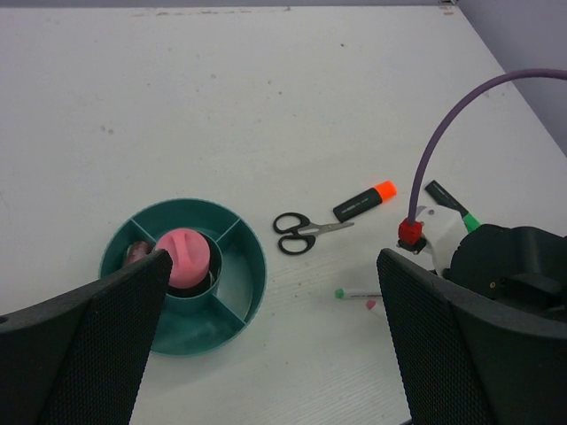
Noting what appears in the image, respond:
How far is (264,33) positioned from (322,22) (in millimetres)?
130

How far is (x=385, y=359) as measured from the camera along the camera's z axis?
1.381 ft

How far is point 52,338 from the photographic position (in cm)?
7.7

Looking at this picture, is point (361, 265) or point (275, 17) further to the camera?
point (275, 17)

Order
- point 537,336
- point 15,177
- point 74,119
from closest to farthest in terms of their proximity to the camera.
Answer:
1. point 537,336
2. point 15,177
3. point 74,119

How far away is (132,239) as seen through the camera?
0.34 metres

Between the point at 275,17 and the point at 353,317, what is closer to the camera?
the point at 353,317

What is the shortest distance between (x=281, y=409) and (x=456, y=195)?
418 mm

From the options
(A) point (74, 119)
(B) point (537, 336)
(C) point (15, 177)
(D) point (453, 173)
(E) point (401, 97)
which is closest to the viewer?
(B) point (537, 336)

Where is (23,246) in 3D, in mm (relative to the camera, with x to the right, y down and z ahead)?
(-293, 35, 377)

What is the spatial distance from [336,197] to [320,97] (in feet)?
0.62

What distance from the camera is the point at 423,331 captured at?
102mm

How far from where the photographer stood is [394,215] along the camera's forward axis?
1.686ft

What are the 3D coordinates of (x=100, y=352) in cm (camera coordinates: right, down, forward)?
(-5.2, 3.8, 9.5)

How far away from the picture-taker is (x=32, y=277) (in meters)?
0.37

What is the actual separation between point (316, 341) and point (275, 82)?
405mm

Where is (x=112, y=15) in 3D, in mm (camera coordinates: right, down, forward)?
(-281, -319, 546)

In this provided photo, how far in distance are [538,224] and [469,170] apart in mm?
144

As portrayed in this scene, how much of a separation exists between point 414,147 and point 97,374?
57.9 cm

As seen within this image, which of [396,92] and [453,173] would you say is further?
[396,92]

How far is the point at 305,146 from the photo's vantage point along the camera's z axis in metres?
0.53

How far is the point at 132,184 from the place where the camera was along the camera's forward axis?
0.44m

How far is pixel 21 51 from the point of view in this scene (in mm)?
478
